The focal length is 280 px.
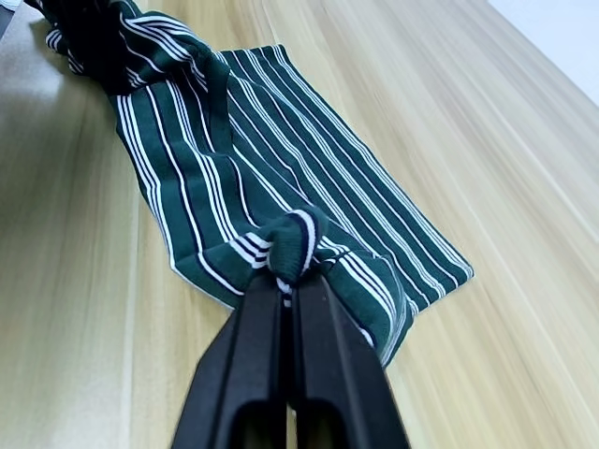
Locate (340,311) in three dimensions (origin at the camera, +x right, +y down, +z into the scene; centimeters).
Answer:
(1.0, 1.7, 7.0)

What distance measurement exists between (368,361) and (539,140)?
47.1cm

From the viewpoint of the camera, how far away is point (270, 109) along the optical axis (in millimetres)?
245

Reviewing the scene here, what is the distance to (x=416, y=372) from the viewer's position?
0.554 ft

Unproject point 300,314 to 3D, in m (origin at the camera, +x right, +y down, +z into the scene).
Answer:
(0.001, 0.017, 0.069)

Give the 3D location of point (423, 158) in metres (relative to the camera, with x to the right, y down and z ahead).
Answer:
(0.125, -0.085, 0.283)

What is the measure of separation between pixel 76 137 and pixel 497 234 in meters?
0.340

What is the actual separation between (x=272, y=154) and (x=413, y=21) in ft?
1.468

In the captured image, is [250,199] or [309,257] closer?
[309,257]

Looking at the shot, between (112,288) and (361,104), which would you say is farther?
(361,104)

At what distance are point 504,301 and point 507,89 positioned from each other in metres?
0.396

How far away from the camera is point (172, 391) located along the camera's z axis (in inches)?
5.33

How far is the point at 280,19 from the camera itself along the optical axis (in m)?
0.352

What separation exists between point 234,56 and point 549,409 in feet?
1.258

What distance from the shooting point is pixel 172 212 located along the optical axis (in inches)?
6.56

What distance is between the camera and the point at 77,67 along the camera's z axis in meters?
0.211

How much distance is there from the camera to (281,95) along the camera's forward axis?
26.2cm

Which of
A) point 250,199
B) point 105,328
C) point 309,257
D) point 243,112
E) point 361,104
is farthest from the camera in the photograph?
point 361,104

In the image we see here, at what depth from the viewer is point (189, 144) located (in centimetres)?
18.9

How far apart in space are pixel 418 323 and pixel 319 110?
0.204 meters

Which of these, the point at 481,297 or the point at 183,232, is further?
the point at 481,297

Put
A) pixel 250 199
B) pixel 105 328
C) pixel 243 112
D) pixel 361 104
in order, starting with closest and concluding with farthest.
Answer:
pixel 105 328 < pixel 250 199 < pixel 243 112 < pixel 361 104

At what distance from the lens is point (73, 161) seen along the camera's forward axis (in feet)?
0.592
